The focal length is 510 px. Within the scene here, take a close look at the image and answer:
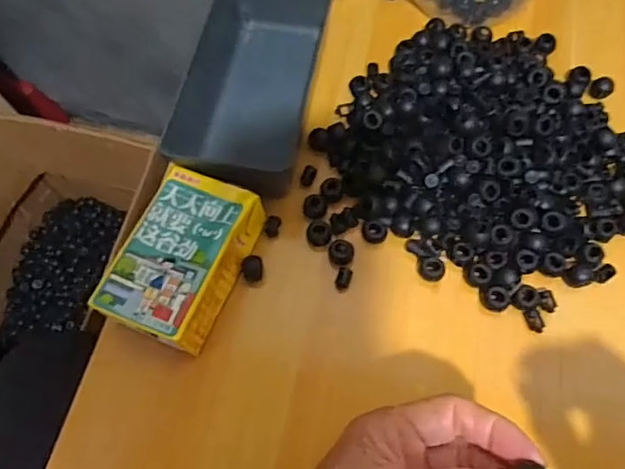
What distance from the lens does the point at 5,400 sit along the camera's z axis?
44.7 centimetres

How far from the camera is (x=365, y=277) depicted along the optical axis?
0.357 m

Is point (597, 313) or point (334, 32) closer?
point (597, 313)

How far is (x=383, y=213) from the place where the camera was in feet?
1.176

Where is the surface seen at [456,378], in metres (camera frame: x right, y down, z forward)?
(0.091, 0.091, 0.320)

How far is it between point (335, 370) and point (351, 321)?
34 mm

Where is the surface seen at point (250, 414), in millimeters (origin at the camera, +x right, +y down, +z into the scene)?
(-39, 113, 323)

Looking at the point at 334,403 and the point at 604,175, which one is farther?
the point at 604,175

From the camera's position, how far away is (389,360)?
331mm

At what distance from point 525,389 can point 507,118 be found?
18.4 centimetres

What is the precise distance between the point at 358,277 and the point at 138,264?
0.474 feet

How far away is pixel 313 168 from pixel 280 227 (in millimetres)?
54

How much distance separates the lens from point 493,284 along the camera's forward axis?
33.4 centimetres

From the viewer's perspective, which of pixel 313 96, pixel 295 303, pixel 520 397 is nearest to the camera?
pixel 520 397

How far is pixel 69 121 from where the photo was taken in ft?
3.532

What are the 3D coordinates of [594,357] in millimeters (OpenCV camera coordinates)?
(181, 78, 321)

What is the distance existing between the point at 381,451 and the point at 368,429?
0.037 ft

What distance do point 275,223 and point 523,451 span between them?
215 millimetres

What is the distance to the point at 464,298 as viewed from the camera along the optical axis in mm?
344

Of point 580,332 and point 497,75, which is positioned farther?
point 497,75

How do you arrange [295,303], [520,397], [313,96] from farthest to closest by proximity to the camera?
[313,96], [295,303], [520,397]

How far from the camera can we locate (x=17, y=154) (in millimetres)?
821

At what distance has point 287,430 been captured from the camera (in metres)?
0.316
